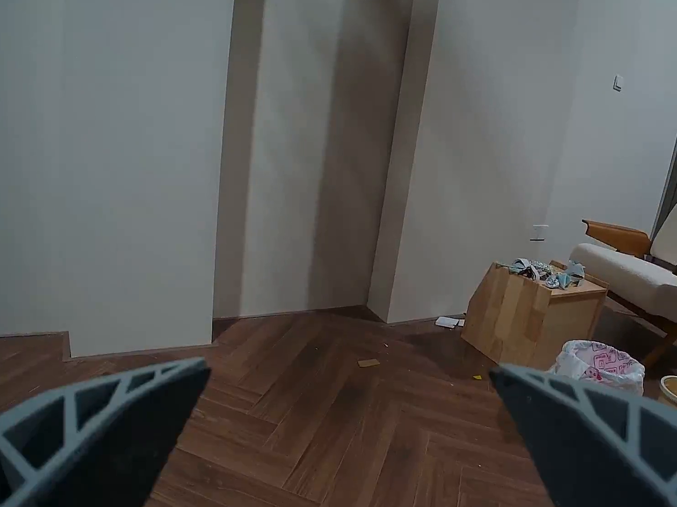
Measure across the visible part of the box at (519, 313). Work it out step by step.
Physical span ≈ 52.5 cm
Edges: (468, 305), (594, 327)
Apparent span = √((594 - 468)² + (327 - 305)²) = 128 px
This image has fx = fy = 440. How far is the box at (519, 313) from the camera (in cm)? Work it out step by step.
Distance from the camera = focal length · physical span / apparent span = 440 · 52.5 / 128 = 180.5 cm
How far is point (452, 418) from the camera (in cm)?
140.6
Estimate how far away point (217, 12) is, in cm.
133.7
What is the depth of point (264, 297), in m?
1.92
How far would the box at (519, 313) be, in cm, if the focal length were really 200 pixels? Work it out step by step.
Distance from the camera = focal length · physical span / apparent span = 200 · 52.5 / 128 = 82.0 cm
